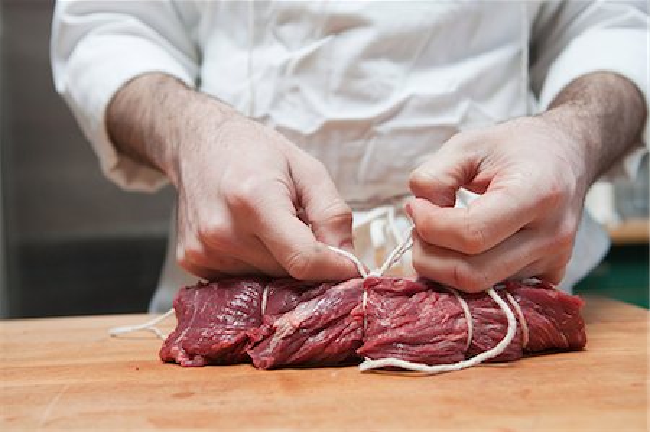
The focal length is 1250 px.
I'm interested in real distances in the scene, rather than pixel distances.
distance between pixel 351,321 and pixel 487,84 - 27 cm.
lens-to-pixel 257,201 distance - 74 cm.
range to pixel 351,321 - 74 cm.
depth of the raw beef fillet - 74 cm.
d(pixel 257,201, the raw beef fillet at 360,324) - 9 cm.
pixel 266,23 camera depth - 93 cm.
